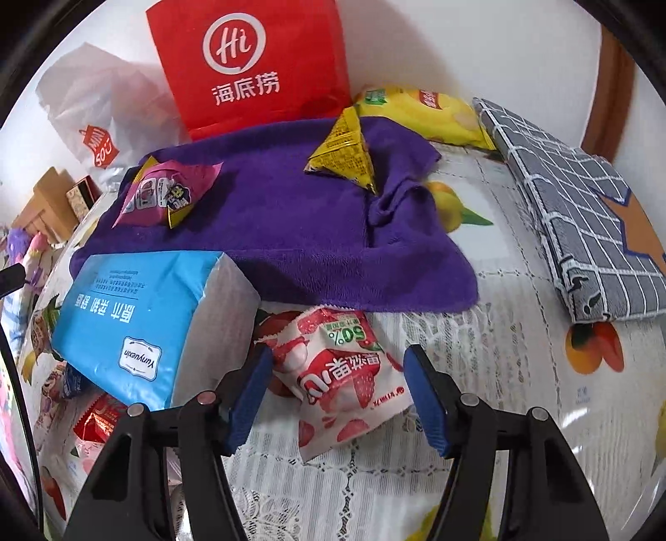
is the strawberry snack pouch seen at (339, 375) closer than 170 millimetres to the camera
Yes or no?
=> yes
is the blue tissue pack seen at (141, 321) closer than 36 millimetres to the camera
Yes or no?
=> no
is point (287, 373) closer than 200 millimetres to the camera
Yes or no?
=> yes
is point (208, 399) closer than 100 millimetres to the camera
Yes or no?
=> yes
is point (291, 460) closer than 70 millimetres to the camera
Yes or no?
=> no
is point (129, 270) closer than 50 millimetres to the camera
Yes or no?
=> no
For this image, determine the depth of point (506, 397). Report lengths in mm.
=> 109
